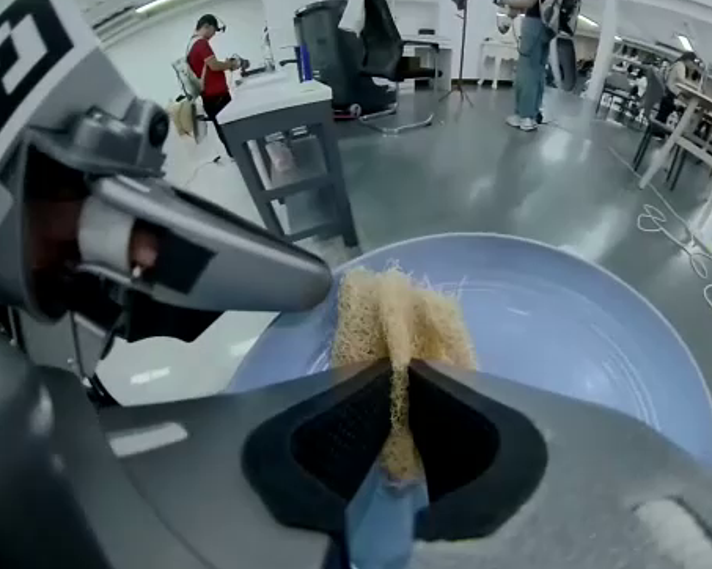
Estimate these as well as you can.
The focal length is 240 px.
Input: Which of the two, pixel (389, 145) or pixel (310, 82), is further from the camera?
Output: pixel (389, 145)
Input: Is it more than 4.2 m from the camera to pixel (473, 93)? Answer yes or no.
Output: no
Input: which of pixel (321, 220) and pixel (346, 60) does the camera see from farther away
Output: pixel (346, 60)
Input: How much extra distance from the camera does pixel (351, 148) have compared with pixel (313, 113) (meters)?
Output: 0.75
